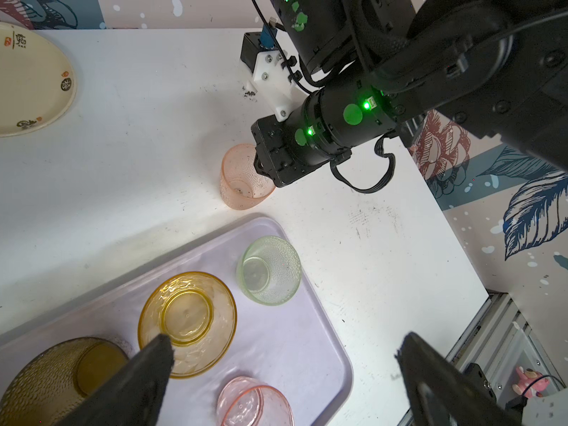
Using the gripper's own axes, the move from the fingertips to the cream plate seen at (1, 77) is 13.7in left, 3.5in up and 10.5in forward.
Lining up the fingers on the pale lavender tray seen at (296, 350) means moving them 0.6in right and 9.0in down.
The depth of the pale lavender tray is 13.2in.
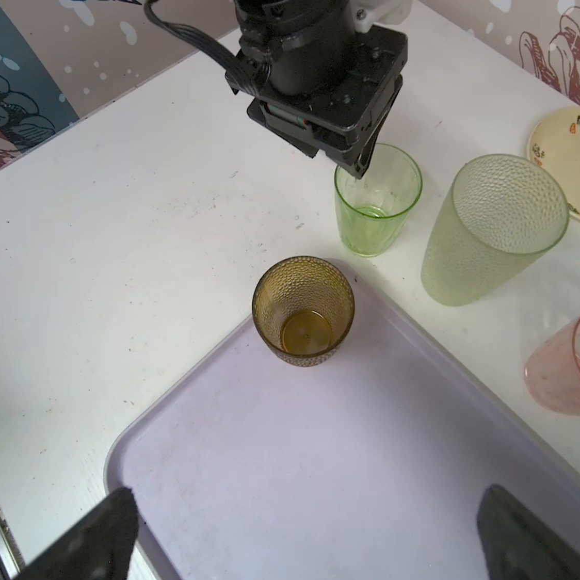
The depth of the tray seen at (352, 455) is 11.3in.
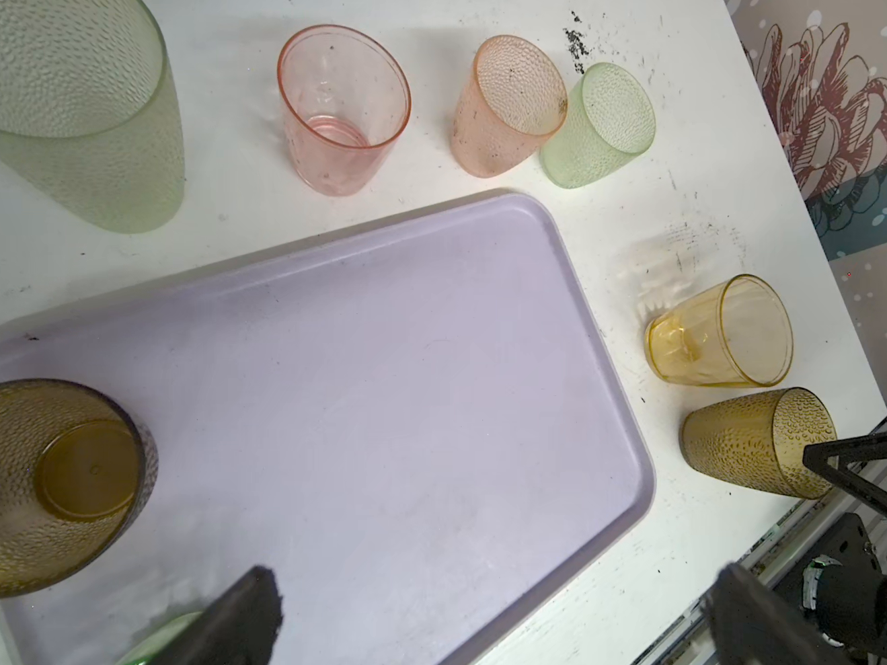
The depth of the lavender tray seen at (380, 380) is 12.2in.
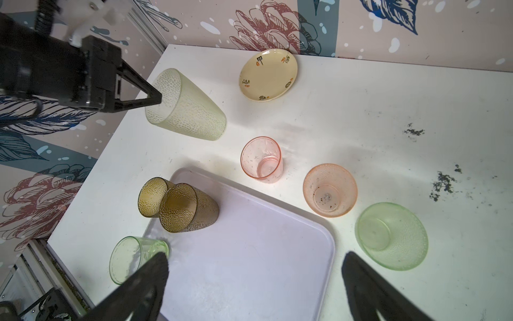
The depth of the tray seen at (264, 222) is 13.7in.
